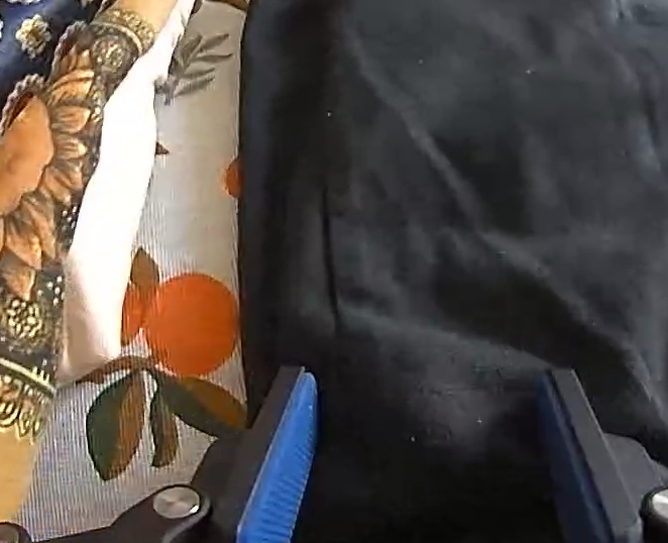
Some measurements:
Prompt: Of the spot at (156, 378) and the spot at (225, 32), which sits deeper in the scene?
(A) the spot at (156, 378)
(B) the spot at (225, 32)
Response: B

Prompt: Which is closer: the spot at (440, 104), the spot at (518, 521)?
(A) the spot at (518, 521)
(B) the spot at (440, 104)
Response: A

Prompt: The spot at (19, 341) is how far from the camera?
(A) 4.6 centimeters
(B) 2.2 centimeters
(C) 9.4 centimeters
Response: C

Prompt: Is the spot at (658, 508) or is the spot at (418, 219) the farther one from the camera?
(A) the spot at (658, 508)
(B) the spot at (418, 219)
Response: B

